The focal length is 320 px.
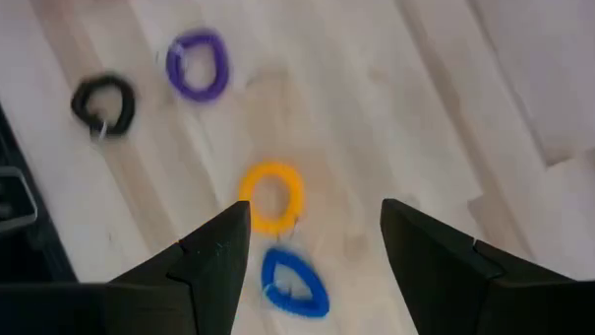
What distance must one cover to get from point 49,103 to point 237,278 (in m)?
0.26

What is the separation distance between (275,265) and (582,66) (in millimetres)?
248

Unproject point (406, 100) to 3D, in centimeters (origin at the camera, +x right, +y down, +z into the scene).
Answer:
(7.6, -4.7, 22.4)

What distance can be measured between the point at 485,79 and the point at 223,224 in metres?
0.21

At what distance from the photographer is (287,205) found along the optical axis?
0.776 ft

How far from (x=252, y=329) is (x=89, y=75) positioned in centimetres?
23.7

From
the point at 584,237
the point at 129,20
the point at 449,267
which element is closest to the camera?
the point at 449,267

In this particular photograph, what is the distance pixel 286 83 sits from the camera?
0.764 feet

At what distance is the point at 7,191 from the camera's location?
234mm

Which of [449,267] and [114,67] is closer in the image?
[449,267]

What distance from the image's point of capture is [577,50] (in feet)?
0.69

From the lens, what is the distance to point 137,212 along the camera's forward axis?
25.1 cm

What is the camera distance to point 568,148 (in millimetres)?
214

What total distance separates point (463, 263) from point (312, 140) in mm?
173

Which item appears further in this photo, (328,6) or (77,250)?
(77,250)

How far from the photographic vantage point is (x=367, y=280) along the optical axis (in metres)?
0.23

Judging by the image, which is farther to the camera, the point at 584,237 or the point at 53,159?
the point at 53,159

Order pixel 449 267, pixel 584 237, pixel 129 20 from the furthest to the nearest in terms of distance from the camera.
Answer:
pixel 129 20 → pixel 584 237 → pixel 449 267

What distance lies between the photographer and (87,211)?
0.26 m

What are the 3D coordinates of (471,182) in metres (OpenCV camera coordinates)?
(0.121, 0.011, 0.222)

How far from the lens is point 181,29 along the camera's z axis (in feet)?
0.78

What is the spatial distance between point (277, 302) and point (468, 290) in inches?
7.47

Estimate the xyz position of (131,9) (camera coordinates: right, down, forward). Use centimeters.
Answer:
(-12.9, -12.3, 24.3)
